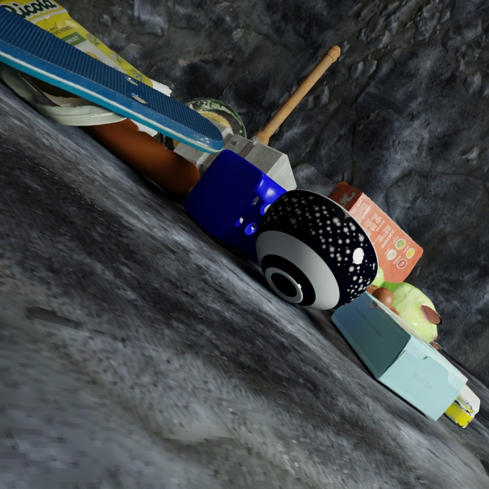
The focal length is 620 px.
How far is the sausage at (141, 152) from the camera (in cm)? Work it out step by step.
Edges: (90, 126), (187, 194)
True span ≈ 12.4 cm
Span in pixels = √((187 − 90)² + (194 − 126)²) = 118 px
Distance = focal length × true span / span in pixels = 620 × 12.4 / 118 = 65.2 cm
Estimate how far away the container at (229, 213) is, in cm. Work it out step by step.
Edges: (183, 201), (255, 251)
True span ≈ 9.2 cm
Span in pixels = √((255 − 183)² + (251 − 201)²) = 88 px
Distance = focal length × true span / span in pixels = 620 × 9.2 / 88 = 64.8 cm
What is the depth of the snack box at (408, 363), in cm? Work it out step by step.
Edges: (340, 306), (451, 404)
True span ≈ 14.8 cm
Span in pixels = √((451 − 340)² + (404 − 306)²) = 148 px
Distance = focal length × true span / span in pixels = 620 × 14.8 / 148 = 62.0 cm
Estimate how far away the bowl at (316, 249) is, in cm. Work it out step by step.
Edges: (255, 251), (375, 251)
True span ≈ 11.1 cm
Span in pixels = 375 − 255 = 120 px
Distance = focal length × true span / span in pixels = 620 × 11.1 / 120 = 57.4 cm
